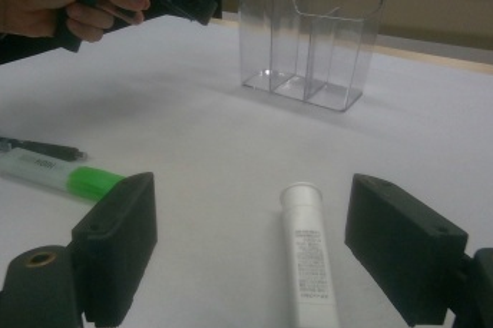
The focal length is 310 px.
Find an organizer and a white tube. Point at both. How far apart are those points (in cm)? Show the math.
Organizer: pixel (307, 37), depth ≈ 28.4 cm
White tube: pixel (313, 297), depth ≈ 14.2 cm
Difference in the image plane ≈ 18.5 cm
Depth difference = 28.4 - 14.2 = 14.2 cm
Total distance = sqrt(difference in the image plane^2 + depth difference^2) = sqrt(18.5^2 + 14.2^2) = 23.3 cm
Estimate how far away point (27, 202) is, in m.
0.234
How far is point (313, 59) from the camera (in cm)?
29.3
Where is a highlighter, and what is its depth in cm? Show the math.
Pixel: (88, 182)
Edge pixels: (54, 188), (61, 160)
Size in pixels = sqrt((61 - 54)^2 + (188 - 160)^2) = 29 px
True size ≈ 2.3 cm
Distance from the camera = focal length * true size / size in pixels = 310 * 2.3 / 29 = 24.6 cm
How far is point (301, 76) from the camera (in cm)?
31.2
